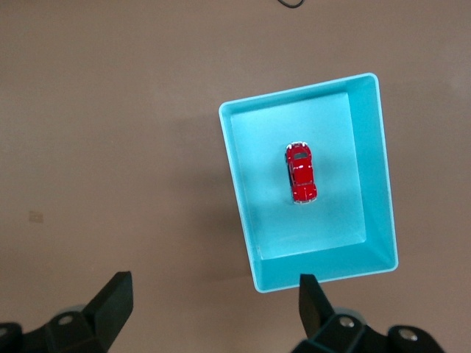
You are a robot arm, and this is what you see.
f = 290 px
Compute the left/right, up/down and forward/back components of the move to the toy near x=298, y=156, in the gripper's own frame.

0.123 m right; 0.057 m up; 0.351 m forward

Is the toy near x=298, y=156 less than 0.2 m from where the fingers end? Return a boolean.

False

